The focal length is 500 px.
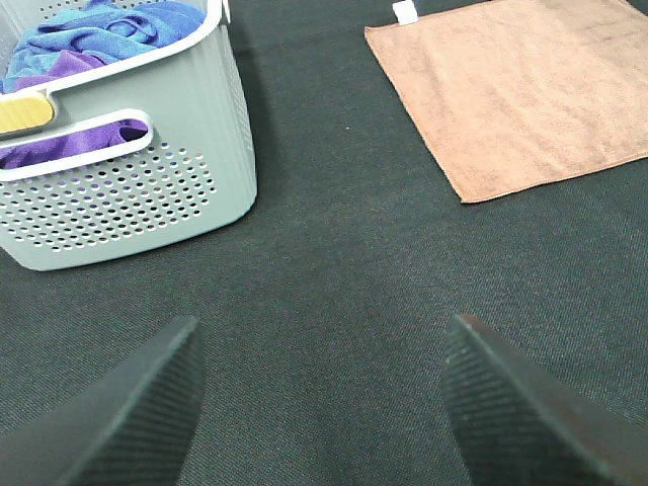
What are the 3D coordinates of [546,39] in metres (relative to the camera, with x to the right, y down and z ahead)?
(0.273, -0.220, 0.614)

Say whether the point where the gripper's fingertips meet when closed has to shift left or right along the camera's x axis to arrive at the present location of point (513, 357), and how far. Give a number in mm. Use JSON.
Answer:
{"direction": "right", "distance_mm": 37}

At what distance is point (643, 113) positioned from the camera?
0.514 metres

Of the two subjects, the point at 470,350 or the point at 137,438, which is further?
the point at 470,350

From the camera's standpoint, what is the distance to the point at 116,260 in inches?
18.46

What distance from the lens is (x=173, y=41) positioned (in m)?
0.582

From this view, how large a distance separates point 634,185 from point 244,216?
0.361 meters

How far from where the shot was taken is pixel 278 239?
18.25 inches

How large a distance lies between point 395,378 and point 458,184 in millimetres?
204

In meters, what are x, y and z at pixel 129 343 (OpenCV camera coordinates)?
(-0.158, 0.100, 0.411)

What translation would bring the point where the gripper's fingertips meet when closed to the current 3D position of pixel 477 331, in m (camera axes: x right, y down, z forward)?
(0.033, -0.008, -0.014)

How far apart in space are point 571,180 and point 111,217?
16.25 inches

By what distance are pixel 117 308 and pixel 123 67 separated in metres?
0.214

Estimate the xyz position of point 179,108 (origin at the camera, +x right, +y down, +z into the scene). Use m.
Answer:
(-0.103, -0.081, 0.362)

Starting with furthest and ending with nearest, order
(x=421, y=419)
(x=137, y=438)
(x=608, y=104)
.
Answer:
(x=608, y=104)
(x=421, y=419)
(x=137, y=438)

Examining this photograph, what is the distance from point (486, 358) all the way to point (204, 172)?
0.352 m

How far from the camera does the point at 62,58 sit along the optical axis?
1.589 feet

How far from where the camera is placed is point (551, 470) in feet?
0.237

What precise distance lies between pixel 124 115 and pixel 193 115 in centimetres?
4.8

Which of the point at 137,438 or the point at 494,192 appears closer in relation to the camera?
the point at 137,438

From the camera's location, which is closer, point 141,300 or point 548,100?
point 141,300

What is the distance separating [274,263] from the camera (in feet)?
1.465

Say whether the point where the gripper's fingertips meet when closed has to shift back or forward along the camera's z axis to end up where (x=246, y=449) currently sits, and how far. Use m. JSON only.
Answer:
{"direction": "forward", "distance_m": 0.228}

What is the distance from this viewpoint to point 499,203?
46.2cm

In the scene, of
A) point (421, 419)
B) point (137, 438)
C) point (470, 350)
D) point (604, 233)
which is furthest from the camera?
point (604, 233)

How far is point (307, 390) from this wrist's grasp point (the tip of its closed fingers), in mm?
267

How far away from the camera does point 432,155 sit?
511 millimetres
